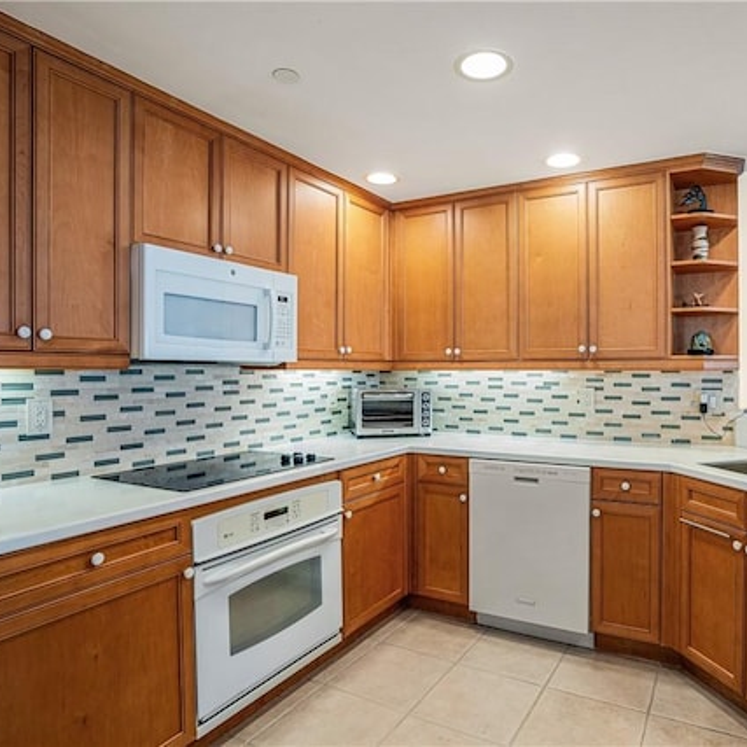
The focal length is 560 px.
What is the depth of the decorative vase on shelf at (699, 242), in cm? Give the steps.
Opposite edges: (700, 224), (700, 260)
Physical span ≈ 17.4 cm
Span in pixels = 260 - 224 = 36 px
Depth = focal length * physical span / span in pixels = 560 * 17.4 / 36 = 270.7 cm
